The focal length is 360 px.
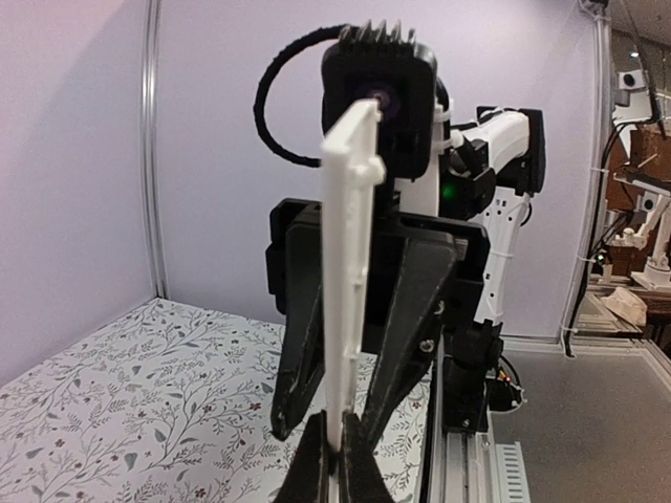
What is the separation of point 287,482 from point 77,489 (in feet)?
1.517

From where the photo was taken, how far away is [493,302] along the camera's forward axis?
1.526ft

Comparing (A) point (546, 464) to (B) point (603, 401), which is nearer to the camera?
(A) point (546, 464)

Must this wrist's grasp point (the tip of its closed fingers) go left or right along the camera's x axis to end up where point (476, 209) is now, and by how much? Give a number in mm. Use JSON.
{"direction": "right", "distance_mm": 110}

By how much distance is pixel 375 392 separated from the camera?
10.5 centimetres

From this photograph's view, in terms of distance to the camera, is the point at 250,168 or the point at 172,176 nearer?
the point at 250,168

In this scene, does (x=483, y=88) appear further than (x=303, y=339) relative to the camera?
Yes

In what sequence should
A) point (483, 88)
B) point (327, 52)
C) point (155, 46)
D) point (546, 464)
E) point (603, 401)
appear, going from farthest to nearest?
point (155, 46)
point (483, 88)
point (603, 401)
point (546, 464)
point (327, 52)

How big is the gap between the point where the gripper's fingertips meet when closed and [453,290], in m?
0.087

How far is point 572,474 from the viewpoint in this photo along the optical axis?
0.338 meters

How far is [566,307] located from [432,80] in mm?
749

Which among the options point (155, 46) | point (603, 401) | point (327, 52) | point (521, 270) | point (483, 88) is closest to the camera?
point (327, 52)

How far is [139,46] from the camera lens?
0.720 metres

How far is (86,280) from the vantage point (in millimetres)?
671

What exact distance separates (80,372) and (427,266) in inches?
26.66

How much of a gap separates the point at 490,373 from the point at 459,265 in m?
0.511

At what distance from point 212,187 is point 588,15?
2.999 feet

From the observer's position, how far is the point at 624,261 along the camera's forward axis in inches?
36.46

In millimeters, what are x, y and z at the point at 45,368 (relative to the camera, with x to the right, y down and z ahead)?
(-554, 235, 511)

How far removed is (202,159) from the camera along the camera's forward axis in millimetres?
793

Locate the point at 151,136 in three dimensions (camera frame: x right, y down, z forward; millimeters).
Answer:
(-461, -280, 806)

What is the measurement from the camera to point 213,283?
87.4 cm

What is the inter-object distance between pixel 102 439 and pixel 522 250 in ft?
2.656

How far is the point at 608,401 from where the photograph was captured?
0.462 m

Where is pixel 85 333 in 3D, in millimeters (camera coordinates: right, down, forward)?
(-561, 198, 665)

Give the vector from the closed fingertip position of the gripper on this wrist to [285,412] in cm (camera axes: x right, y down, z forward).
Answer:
(-1.5, 0.1, 1.2)

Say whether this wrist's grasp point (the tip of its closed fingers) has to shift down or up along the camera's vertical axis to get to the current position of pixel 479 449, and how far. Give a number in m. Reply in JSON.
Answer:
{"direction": "down", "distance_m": 0.227}
